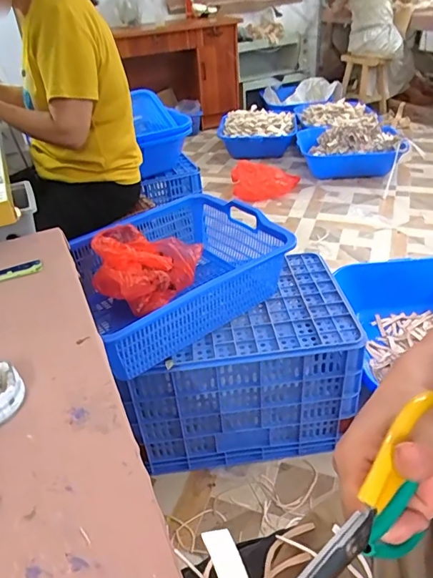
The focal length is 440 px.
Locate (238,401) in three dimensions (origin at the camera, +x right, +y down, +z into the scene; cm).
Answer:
(5.1, 26.2, 103.0)

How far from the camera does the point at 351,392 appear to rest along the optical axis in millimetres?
1045

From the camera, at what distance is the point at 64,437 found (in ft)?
1.362

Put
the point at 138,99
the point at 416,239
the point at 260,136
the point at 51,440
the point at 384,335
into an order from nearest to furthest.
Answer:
the point at 51,440, the point at 384,335, the point at 138,99, the point at 416,239, the point at 260,136

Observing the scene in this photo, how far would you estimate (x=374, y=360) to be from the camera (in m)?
1.353

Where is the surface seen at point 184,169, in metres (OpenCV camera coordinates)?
(-0.133, -0.496, 1.841)

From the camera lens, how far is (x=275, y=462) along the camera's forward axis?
1.144 m

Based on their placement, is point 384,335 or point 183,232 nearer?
point 183,232

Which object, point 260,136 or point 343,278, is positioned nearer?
point 343,278

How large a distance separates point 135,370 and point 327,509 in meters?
0.563

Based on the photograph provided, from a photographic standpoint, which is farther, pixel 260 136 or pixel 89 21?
pixel 260 136

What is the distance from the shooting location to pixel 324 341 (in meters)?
0.972

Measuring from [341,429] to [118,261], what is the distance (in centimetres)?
68.5

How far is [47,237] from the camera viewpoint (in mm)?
757

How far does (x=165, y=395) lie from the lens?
3.263 feet

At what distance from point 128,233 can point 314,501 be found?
2.625 feet

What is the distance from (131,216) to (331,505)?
0.906 m

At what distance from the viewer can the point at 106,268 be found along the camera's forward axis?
1031mm

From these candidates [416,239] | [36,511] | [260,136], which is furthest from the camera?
[260,136]

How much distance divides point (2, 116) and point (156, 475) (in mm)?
926

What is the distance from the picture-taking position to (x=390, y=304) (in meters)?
1.494

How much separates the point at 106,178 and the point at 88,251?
18.9cm

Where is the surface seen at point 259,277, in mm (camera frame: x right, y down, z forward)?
(98, -27, 1005)
